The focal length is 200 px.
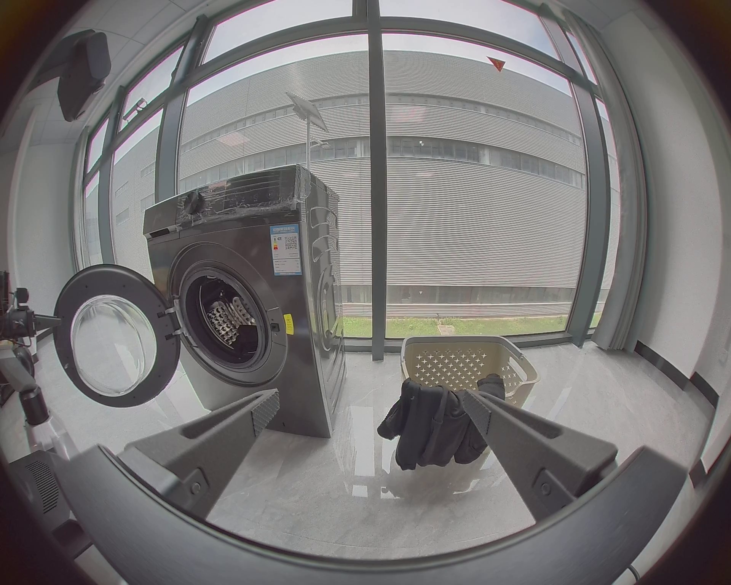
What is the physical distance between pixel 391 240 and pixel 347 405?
81.2cm

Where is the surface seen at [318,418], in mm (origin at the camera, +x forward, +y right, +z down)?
(571, -157, 417)

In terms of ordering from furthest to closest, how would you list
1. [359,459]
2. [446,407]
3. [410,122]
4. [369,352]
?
[369,352], [410,122], [359,459], [446,407]

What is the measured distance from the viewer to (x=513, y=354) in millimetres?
545

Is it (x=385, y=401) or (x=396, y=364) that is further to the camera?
(x=396, y=364)

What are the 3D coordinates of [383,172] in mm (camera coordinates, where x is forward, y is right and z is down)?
(809, 76, -540)

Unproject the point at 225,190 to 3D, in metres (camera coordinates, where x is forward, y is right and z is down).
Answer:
(0.375, -0.335, -0.242)

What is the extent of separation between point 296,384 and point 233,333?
0.33 m

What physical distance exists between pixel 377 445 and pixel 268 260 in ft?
2.29

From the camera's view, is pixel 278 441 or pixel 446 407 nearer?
pixel 446 407

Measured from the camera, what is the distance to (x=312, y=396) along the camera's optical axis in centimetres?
53.7

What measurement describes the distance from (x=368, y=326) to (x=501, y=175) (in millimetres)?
1157

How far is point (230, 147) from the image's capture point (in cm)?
91.6

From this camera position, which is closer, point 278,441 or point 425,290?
point 278,441

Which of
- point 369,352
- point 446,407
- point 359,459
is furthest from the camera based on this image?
point 369,352

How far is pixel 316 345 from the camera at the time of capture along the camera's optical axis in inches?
19.68

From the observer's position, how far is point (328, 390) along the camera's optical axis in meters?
0.61

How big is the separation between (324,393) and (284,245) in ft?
1.47

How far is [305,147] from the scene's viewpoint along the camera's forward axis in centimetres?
90.1

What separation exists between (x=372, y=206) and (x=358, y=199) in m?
0.14

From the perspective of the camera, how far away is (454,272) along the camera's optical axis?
3.357 feet

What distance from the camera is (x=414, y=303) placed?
111.8 centimetres

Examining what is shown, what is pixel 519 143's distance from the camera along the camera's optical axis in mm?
775
